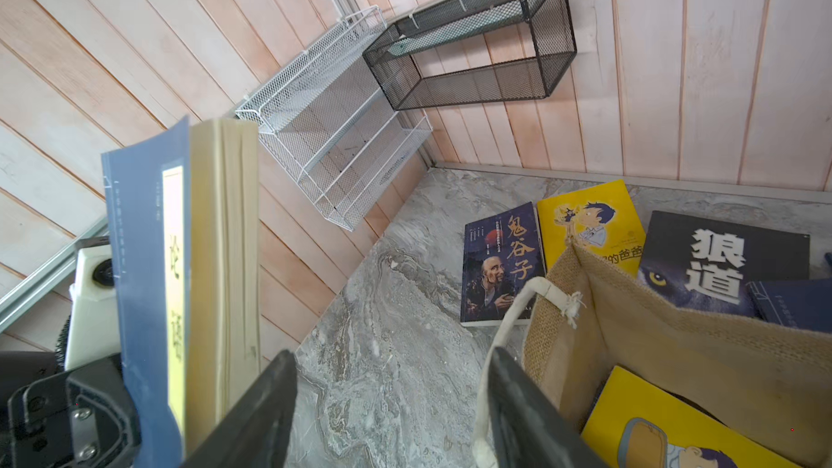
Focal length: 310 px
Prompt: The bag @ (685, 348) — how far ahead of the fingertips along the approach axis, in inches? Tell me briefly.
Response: 4.7 inches.

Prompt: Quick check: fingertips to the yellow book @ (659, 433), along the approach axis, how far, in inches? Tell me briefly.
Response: Roughly 4.9 inches ahead of the tips.

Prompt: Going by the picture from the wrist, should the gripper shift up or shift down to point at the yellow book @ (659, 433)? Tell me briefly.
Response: Camera frame says down.

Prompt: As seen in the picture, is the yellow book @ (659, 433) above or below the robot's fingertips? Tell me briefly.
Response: The yellow book @ (659, 433) appears below the robot's fingertips in the picture.

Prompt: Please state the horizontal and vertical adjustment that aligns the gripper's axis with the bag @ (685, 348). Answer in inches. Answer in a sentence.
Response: The gripper should go 9.8 inches to the right and 5.6 inches down.

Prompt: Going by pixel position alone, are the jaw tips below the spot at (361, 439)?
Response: No.

